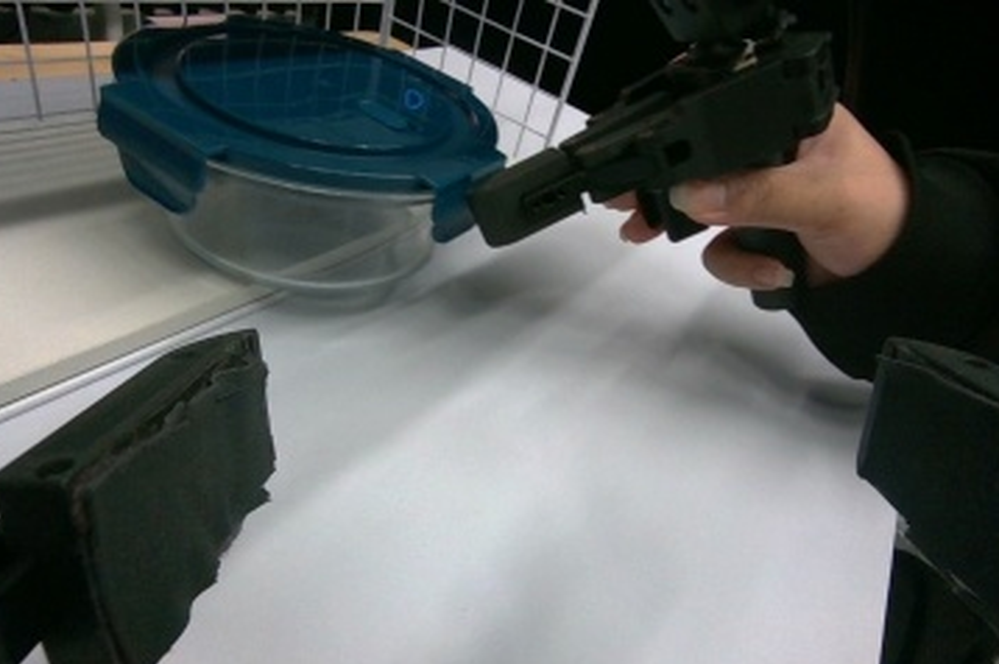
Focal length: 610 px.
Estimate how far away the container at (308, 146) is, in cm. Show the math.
Real size ≈ 13.7 cm
Opposite edges: (102, 102), (467, 206)
Size in pixels = sqrt((467 - 102)^2 + (206 - 102)^2) = 380 px
Depth = focal length * real size / size in pixels = 610 * 13.7 / 380 = 22.0 cm
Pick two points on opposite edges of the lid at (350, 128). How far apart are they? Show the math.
Real size ≈ 14.9 cm
Opposite edges: (102, 103), (496, 144)
Size in pixels = sqrt((496 - 102)^2 + (144 - 103)^2) = 396 px
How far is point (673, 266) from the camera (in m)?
0.401
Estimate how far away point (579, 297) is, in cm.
34.1
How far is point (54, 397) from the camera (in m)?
0.199
